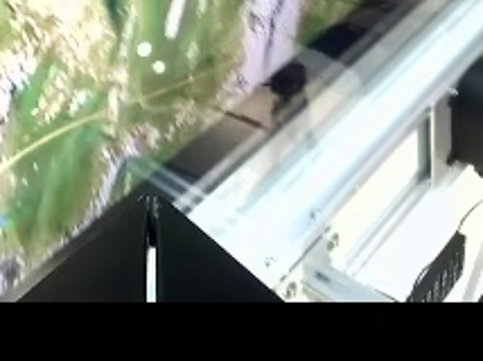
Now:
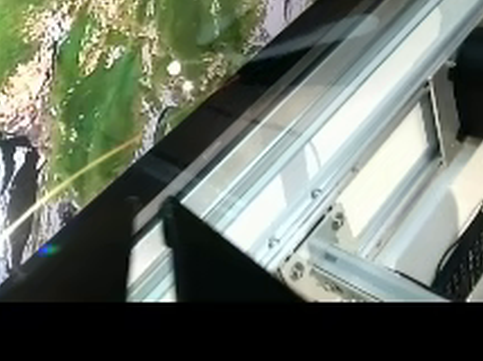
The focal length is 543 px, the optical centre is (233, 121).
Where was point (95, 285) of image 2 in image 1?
on the gripper
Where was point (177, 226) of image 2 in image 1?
on the gripper
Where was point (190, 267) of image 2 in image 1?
on the gripper
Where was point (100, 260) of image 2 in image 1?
on the gripper
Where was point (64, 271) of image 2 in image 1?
on the gripper
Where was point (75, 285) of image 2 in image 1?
on the gripper
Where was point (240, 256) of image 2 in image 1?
on the gripper
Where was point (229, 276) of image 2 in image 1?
on the gripper
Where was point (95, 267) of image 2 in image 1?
on the gripper
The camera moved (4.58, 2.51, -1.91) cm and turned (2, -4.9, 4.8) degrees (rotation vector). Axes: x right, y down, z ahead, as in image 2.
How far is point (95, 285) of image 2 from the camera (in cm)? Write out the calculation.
Match in image 1: it moves with the camera, so can't triangulate
Depth by eye ≈ 10.5 cm
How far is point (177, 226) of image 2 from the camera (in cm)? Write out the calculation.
Match in image 1: it moves with the camera, so can't triangulate
Depth by eye ≈ 13.7 cm
